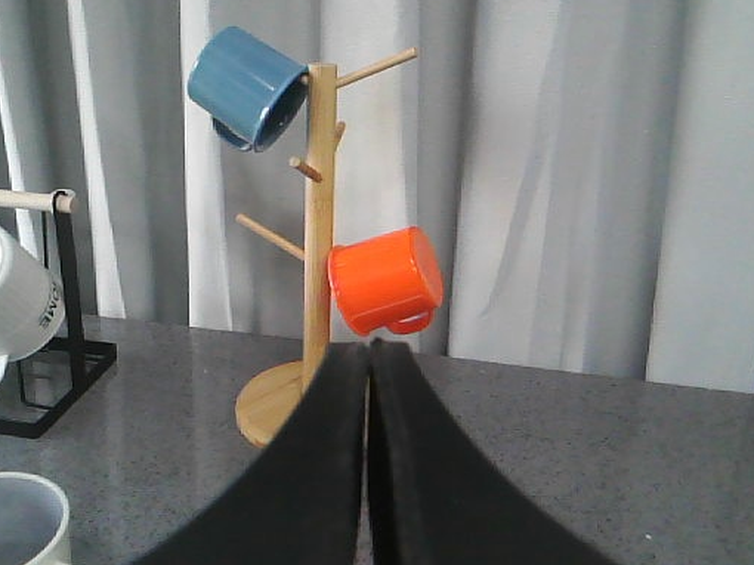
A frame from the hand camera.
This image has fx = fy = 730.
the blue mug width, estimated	82mm.
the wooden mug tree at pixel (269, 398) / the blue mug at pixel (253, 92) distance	260mm.
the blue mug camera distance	518mm.
